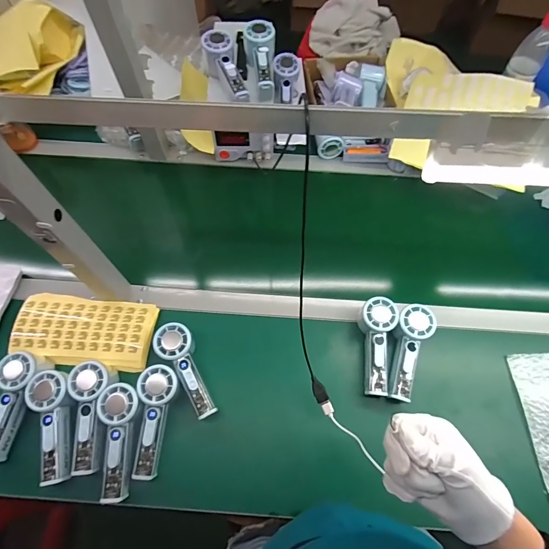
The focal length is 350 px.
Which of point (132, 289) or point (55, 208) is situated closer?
point (55, 208)

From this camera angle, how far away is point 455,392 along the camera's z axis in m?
0.56

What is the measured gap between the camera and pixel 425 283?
1244 mm

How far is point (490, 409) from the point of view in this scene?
0.56 m

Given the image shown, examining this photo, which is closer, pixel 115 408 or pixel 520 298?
pixel 115 408

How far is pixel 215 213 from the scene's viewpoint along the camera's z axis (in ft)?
2.85

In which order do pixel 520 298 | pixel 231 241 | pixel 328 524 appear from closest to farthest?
pixel 328 524
pixel 231 241
pixel 520 298

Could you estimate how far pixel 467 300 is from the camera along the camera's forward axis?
3.894ft

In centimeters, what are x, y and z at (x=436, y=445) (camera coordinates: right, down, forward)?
(13.4, 14.1, 28.8)

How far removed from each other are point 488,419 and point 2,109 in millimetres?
732

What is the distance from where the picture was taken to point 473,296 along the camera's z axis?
1.16 meters

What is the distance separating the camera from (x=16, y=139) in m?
0.76

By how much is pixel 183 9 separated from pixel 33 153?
2.871 ft

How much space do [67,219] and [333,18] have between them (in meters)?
1.25

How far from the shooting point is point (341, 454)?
1.776 ft

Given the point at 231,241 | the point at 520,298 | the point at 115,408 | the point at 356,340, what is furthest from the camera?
the point at 520,298

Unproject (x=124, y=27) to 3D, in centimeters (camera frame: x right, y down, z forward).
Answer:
(-23.7, -39.0, 55.2)

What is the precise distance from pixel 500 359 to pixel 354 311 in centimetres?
25.4

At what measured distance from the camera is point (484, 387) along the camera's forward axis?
0.57 metres

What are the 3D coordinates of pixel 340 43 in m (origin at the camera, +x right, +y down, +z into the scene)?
(0.238, -0.842, 1.273)

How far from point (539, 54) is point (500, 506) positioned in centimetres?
85.9

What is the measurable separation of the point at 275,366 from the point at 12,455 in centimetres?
42.1

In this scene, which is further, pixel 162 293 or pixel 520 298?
pixel 520 298
